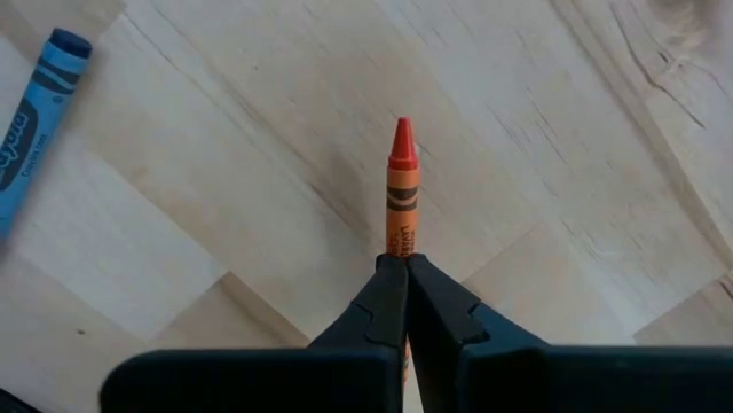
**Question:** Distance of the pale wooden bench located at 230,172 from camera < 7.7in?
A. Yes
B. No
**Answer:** A.

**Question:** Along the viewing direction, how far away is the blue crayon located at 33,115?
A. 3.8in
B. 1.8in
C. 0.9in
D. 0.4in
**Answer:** A.

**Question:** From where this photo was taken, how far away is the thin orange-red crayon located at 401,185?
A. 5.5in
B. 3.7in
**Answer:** B.

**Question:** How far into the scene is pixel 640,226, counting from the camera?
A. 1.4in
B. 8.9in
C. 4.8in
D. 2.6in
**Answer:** C.

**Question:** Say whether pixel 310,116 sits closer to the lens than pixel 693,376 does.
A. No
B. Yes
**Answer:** A.

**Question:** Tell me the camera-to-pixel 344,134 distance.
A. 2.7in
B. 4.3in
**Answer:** B.

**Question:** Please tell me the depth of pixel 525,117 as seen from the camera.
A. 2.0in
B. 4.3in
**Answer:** B.

